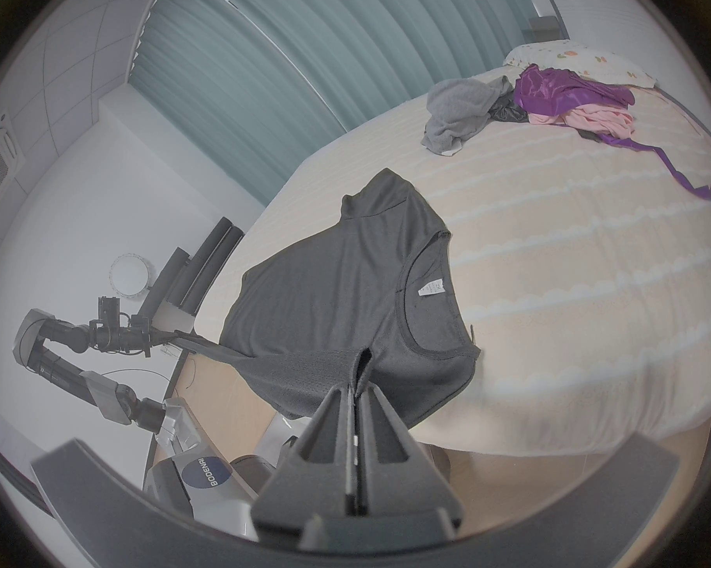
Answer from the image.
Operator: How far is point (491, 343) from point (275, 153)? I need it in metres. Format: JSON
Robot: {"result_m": 2.39}
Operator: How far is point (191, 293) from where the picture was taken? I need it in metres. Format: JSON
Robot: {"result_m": 1.81}
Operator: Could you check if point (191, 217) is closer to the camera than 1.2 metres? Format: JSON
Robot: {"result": false}
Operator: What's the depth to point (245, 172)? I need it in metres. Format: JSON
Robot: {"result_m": 2.07}
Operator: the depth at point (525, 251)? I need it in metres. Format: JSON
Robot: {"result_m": 0.19}
